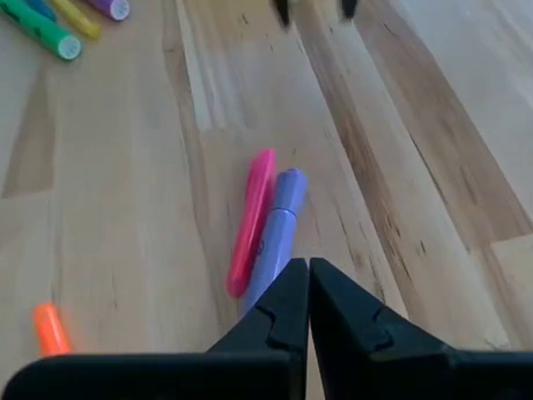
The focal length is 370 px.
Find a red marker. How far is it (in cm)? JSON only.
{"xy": [261, 177], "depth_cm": 21.8}
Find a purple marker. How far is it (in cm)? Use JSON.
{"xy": [276, 237], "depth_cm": 19.5}
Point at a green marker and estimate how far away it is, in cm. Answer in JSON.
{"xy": [43, 29], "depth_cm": 27.3}
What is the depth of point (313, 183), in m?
0.226
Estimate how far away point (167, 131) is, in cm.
24.7
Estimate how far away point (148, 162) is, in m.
0.236
